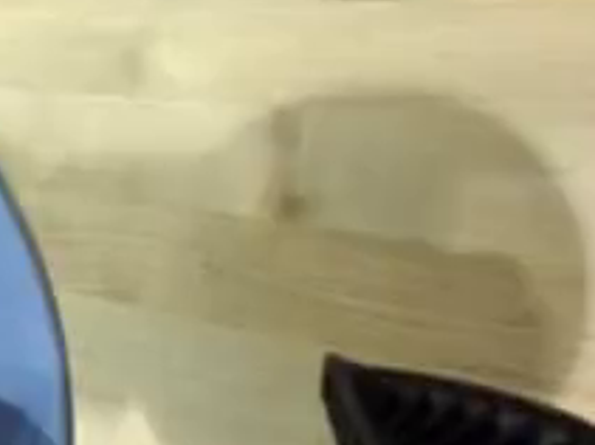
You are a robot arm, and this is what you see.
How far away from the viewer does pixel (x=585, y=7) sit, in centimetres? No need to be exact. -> 38 centimetres
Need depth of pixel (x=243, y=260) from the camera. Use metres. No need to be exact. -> 0.43 metres
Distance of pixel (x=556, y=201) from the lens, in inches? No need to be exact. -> 15 inches
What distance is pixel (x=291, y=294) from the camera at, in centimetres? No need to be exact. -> 42 centimetres
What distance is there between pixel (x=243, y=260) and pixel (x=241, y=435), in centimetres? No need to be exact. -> 7 centimetres
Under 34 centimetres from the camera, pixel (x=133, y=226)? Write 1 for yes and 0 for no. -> 0
